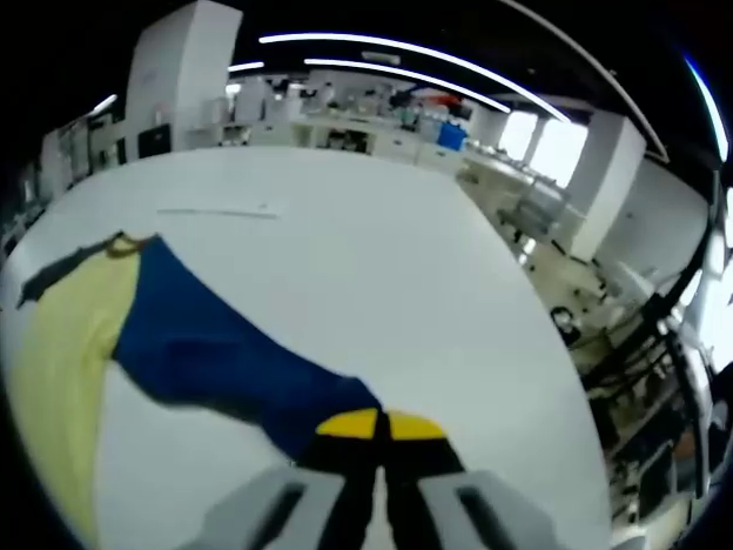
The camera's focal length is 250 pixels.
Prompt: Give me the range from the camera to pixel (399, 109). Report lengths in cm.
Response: 464.9

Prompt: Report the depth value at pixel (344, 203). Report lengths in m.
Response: 0.469

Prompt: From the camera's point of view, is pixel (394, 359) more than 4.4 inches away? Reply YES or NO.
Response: YES

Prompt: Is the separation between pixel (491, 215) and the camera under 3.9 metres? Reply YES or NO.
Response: YES

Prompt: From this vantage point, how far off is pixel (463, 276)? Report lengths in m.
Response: 0.347

